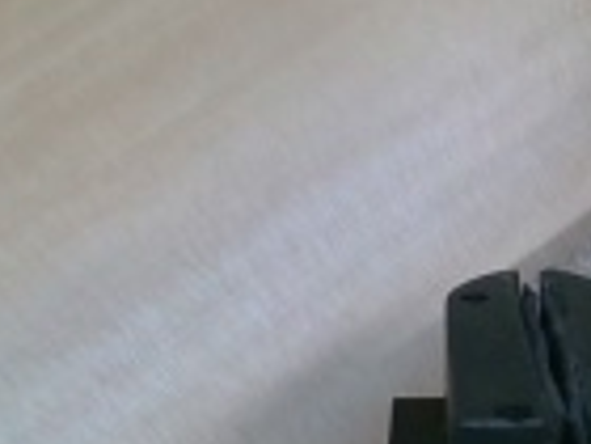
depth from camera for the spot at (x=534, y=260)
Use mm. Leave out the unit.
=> 134
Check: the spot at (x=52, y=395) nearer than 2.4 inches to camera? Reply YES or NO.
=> NO
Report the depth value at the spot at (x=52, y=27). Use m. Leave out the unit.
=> 0.156
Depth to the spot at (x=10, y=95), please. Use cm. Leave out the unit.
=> 15.0
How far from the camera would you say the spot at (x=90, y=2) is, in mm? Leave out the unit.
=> 158
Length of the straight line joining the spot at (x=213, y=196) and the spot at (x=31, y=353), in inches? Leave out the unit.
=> 1.3
